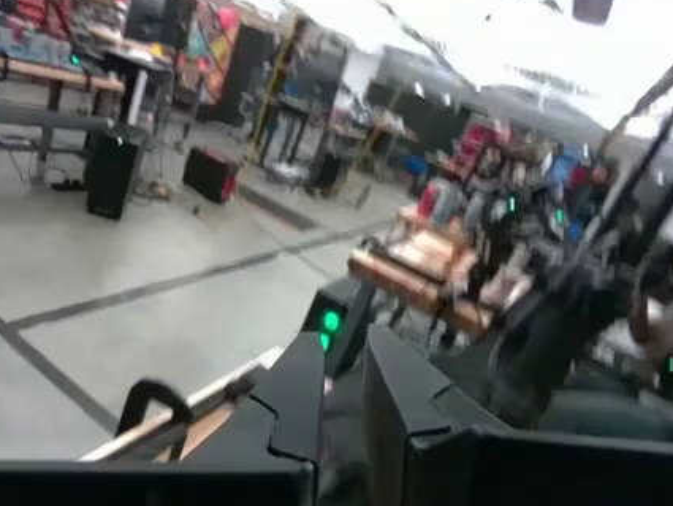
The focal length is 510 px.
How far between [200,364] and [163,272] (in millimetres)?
937

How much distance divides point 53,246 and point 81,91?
150.7 centimetres

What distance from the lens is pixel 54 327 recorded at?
7.087 feet

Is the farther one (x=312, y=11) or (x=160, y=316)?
(x=312, y=11)

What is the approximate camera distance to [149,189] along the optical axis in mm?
4223

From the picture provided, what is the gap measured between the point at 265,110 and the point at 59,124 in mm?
2484

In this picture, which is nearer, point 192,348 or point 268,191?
point 192,348

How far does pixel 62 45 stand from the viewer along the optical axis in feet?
10.67

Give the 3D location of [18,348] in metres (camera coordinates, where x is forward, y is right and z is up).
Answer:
(1.944, -1.304, -0.389)

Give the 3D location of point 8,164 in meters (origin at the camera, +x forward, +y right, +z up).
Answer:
(3.695, -2.534, 0.692)

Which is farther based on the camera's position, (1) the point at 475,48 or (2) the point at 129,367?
(1) the point at 475,48

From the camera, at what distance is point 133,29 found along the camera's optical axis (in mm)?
4183

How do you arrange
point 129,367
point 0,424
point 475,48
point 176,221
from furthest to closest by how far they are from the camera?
1. point 475,48
2. point 176,221
3. point 129,367
4. point 0,424

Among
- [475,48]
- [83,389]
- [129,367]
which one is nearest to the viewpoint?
[83,389]

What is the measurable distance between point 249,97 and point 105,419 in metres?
4.40

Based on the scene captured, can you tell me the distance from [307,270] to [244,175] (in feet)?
7.03

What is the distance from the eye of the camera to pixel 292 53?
539.2cm

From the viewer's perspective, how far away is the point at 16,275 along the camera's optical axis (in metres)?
2.41

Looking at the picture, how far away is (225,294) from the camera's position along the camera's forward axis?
10.241 feet

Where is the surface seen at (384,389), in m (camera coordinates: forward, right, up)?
(0.085, 0.008, -0.022)

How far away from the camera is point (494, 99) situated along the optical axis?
5111mm

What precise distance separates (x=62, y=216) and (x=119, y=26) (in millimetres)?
1984

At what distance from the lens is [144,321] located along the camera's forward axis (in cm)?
249.4
